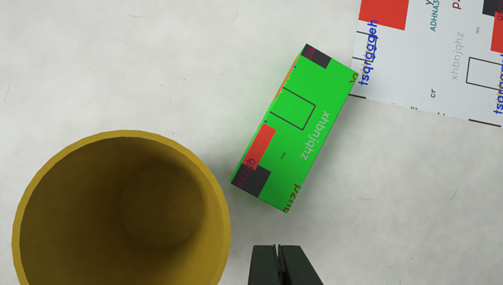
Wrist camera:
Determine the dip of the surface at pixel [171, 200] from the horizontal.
approximately 0 degrees
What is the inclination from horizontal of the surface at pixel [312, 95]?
approximately 0 degrees
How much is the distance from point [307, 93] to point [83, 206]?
approximately 5.9 inches
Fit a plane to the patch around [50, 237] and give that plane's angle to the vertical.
approximately 8 degrees
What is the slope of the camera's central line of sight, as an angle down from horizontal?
approximately 83 degrees
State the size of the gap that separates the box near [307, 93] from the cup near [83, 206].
approximately 0.6 inches
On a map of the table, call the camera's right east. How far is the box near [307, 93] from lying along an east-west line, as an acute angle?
approximately 62 degrees
